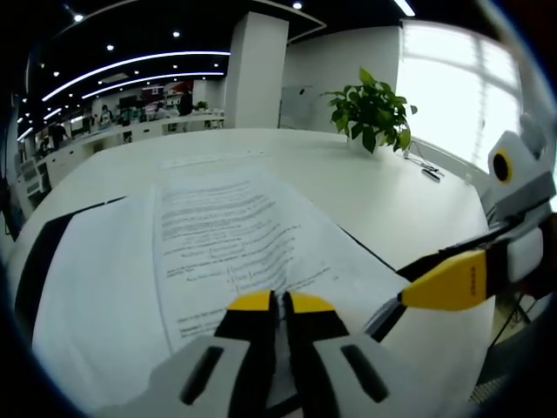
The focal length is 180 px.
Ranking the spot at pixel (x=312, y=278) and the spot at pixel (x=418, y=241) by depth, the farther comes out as the spot at pixel (x=418, y=241).
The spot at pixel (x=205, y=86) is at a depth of 5.15 m.
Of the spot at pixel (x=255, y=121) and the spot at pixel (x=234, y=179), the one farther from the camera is the spot at pixel (x=255, y=121).
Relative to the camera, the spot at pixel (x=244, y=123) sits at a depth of 2.53 m.
